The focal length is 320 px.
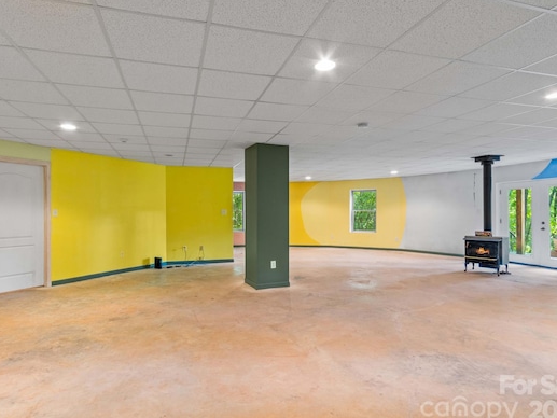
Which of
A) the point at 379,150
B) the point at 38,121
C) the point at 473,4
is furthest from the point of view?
the point at 379,150

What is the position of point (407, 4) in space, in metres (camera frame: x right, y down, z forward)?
(0.73, -1.16, 1.85)

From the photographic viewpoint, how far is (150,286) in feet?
18.4

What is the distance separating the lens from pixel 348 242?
456 inches

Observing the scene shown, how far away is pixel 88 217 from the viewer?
6.08m

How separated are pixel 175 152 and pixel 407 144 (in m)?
4.27

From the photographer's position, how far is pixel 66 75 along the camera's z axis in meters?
2.65

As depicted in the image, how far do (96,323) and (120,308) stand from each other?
0.59 meters

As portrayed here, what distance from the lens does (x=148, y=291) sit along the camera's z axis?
523 centimetres

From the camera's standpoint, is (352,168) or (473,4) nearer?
(473,4)

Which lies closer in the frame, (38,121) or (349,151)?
(38,121)

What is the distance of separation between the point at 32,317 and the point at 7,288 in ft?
5.86

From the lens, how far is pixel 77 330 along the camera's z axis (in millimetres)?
3474

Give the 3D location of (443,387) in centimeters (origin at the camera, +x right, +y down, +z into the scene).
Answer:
(122, 133, 244)

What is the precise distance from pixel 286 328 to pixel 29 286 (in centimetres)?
466

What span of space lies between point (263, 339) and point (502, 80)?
3.30 m

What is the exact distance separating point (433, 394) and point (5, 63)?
4.05 meters

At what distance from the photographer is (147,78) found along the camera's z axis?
274 cm

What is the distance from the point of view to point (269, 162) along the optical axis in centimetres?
542

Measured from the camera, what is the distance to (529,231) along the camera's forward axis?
7836 millimetres

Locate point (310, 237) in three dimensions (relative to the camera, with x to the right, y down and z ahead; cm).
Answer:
(119, 107, 1208)

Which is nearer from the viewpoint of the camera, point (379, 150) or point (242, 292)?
point (242, 292)

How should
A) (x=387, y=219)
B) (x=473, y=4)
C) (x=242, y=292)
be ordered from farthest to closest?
1. (x=387, y=219)
2. (x=242, y=292)
3. (x=473, y=4)
